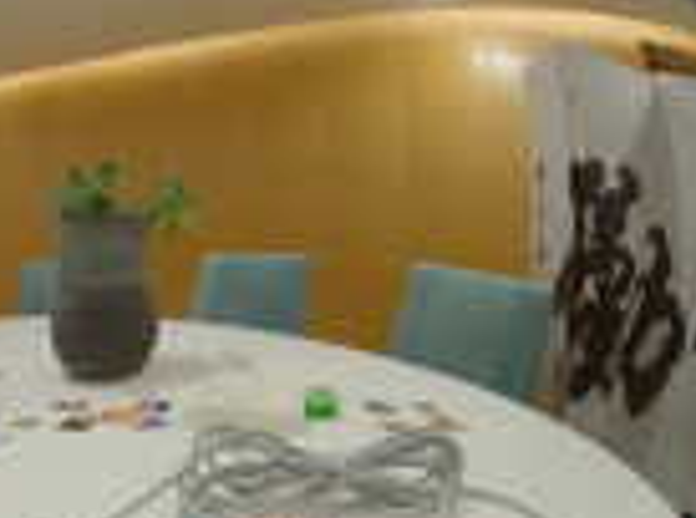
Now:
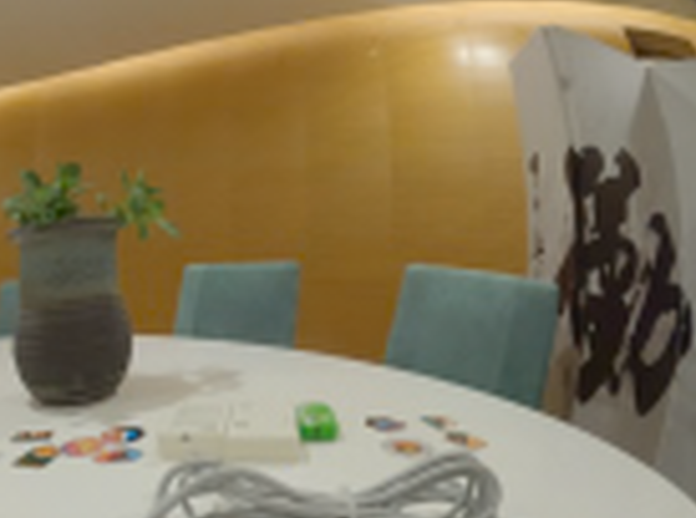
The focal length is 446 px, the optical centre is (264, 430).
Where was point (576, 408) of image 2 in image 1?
[568, 407]
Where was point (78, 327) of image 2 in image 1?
[113, 312]
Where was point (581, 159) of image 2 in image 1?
[583, 171]
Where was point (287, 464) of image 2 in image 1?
[293, 435]
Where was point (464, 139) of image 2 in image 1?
[478, 142]
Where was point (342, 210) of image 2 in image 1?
[356, 206]
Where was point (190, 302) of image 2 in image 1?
[207, 289]
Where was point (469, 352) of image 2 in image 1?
[467, 349]
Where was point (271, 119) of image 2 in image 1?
[290, 114]
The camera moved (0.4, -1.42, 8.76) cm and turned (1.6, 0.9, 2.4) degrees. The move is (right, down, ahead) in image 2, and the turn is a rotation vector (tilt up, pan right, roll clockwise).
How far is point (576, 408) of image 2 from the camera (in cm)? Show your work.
In image 1: (568, 407)
Lens distortion: too large to triangulate
Depth ≈ 104.3 cm
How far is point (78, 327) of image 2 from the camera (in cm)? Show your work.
In image 1: (113, 312)
Lens distortion: too large to triangulate
Depth ≈ 58.6 cm
